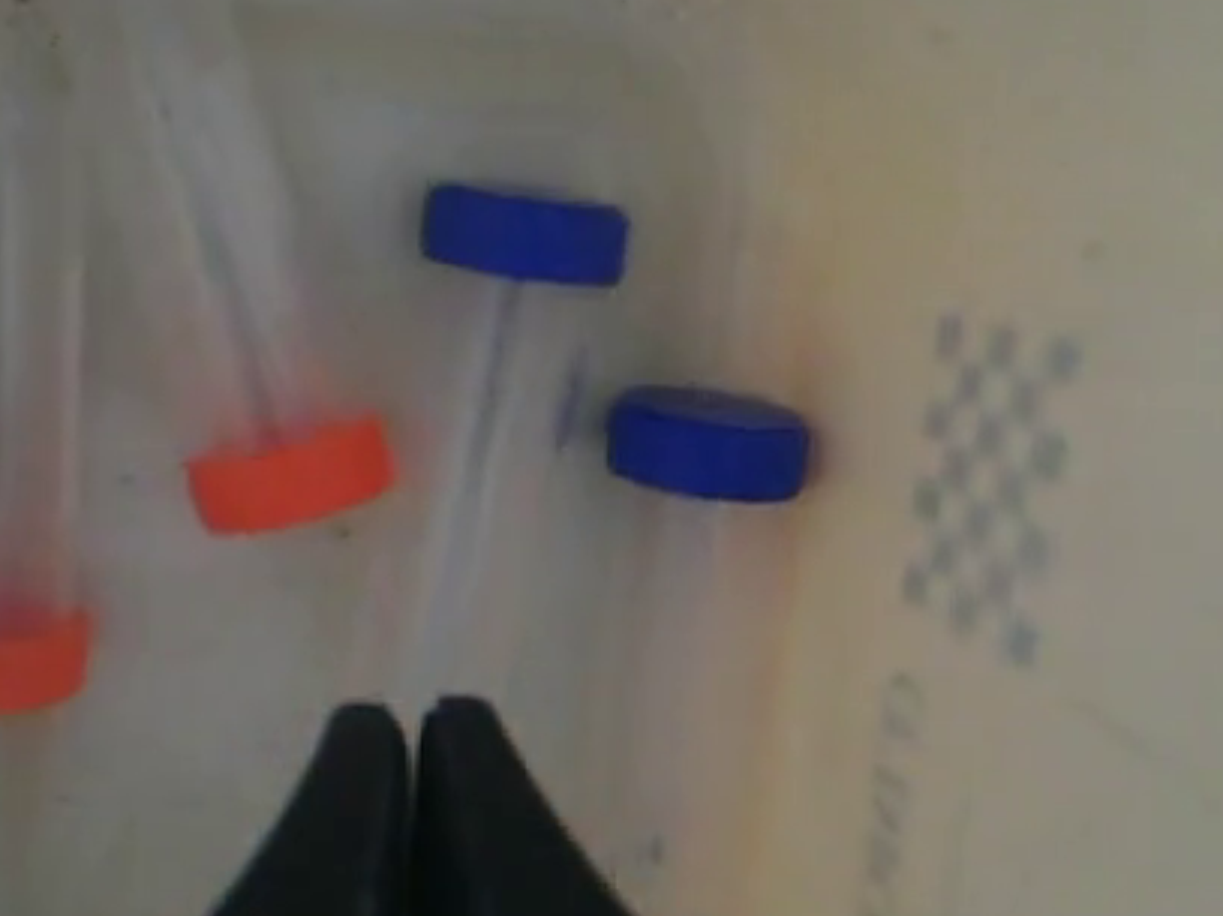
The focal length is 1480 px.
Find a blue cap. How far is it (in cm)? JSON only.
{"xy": [500, 232], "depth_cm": 25.0}
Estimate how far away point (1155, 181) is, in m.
0.183
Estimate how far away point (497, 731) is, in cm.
10.8
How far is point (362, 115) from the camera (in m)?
0.261
